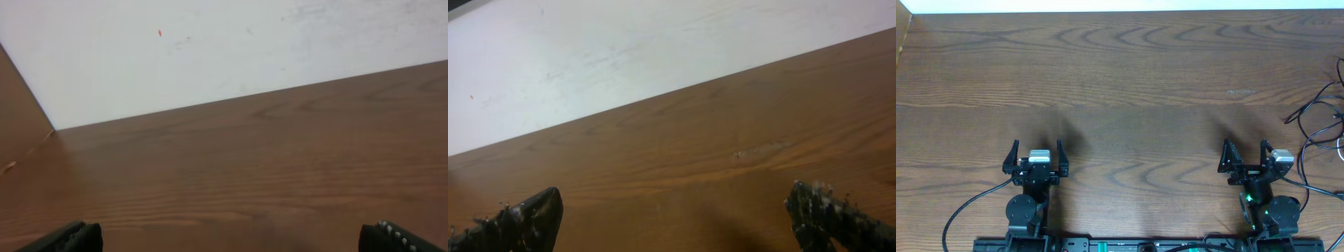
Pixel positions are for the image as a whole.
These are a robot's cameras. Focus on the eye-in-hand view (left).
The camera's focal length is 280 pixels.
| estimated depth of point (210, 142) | 485 millimeters |
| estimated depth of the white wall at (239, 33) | 555 millimeters |
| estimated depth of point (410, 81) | 497 millimeters |
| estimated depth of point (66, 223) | 386 millimeters |
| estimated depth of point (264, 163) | 397 millimeters |
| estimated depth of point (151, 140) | 545 millimeters |
